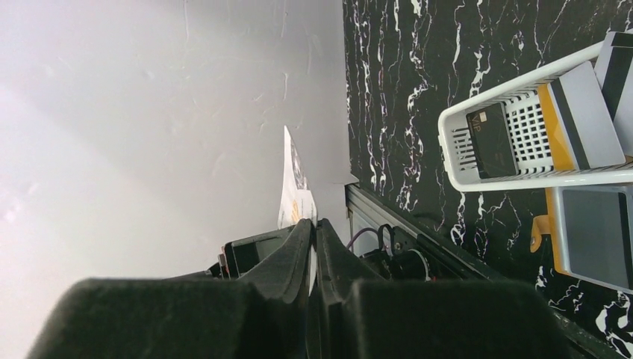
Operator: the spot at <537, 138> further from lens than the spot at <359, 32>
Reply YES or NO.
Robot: NO.
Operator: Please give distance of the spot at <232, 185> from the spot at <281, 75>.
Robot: ~26.9 cm
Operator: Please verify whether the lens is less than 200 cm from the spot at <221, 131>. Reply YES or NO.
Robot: YES.
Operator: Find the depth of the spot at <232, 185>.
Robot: Looks like 74.9 cm.
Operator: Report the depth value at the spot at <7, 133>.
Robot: Looks like 57.3 cm.
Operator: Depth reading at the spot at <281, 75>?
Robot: 70.7 cm, roughly.
